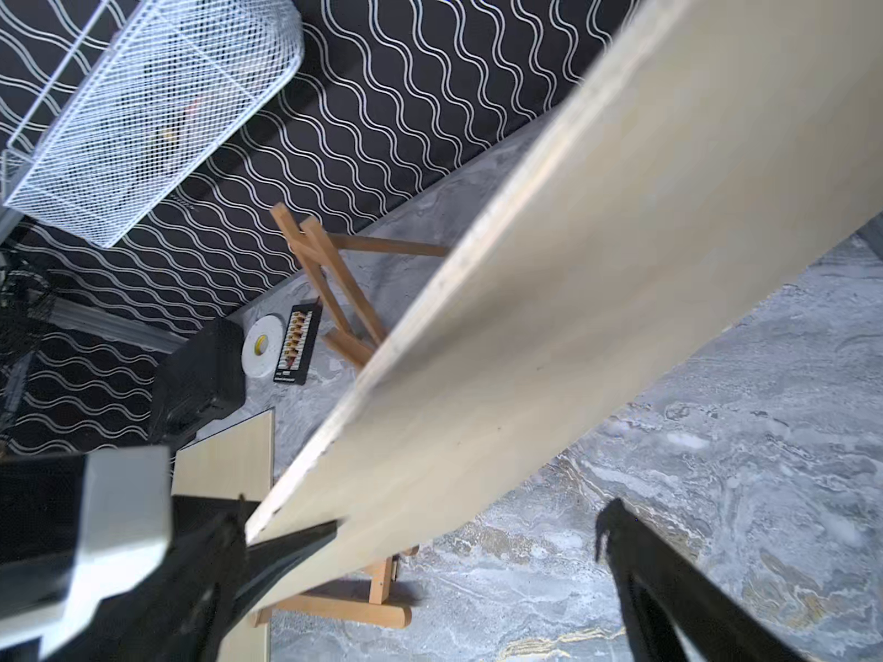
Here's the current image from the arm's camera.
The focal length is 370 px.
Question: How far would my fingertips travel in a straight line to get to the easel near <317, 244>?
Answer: That's about 32.5 centimetres.

